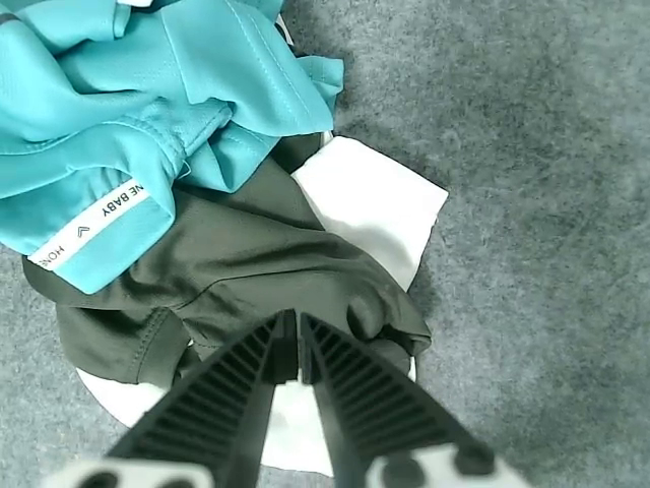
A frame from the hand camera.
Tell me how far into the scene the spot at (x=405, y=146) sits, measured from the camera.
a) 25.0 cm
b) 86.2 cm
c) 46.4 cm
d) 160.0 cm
a
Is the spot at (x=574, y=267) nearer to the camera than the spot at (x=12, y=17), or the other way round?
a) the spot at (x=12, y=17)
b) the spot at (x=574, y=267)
a
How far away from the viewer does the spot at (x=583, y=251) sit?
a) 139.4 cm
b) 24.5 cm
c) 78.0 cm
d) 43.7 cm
b
